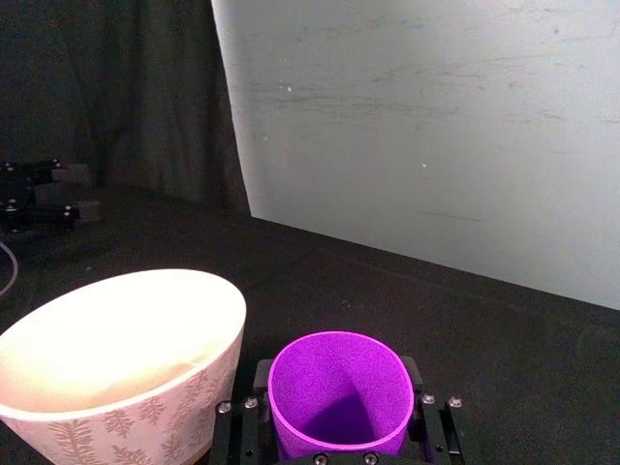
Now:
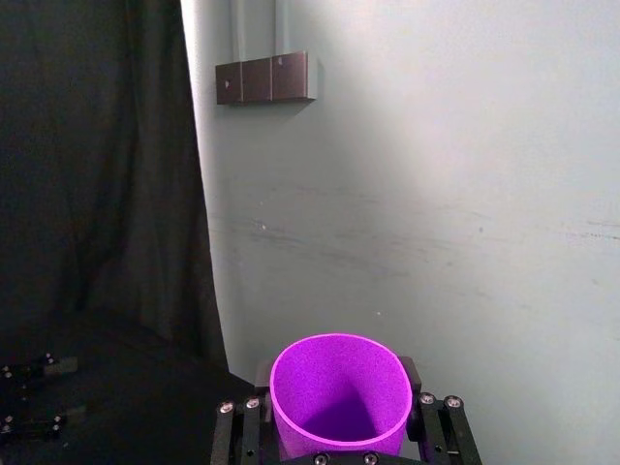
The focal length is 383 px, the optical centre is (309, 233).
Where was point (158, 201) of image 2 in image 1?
[171, 68]
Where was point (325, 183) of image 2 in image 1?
[358, 17]
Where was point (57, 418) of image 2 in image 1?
[68, 207]
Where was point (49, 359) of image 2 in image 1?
[57, 164]
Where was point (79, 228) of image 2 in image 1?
[89, 93]
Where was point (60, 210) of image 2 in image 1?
[65, 70]
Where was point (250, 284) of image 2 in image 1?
[277, 160]
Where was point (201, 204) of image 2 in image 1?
[219, 66]
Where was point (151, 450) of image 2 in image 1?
hidden
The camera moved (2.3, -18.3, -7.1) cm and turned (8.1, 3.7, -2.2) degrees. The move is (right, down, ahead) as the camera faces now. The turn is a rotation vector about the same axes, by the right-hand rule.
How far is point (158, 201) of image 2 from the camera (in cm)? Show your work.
In image 1: (171, 68)
Lens distortion: small
Without the rotation = (171, 68) rotated by (-8.1, -3.7, 2.2) degrees = (155, 120)
Parallax in y = 120 - 201 = -81 px
Pixels from centre = 120 - 233 = -113 px
Depth = (focal length * move down - pixels from centre * move ahead) / parallax = (383 * (-18.3) - (-113) * (-7.1)) / (-81) = (-7008.9 - 802.3) / (-81) = -7811.2 / (-81) = 96.4 cm
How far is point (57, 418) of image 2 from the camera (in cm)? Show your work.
In image 1: (68, 207)
Lens distortion: small
Without the rotation = (68, 207) rotated by (-8.1, -3.7, 2.2) degrees = (33, 251)
Parallax in y = 251 - 418 = -167 px
Pixels from centre = 251 - 233 = 18 px
Depth = (focal length * move down - pixels from centre * move ahead) / parallax = (383 * (-18.3) - 18 * (-7.1)) / (-167) = (-7008.9 - (-127.8)) / (-167) = -6881.1 / (-167) = 41.2 cm
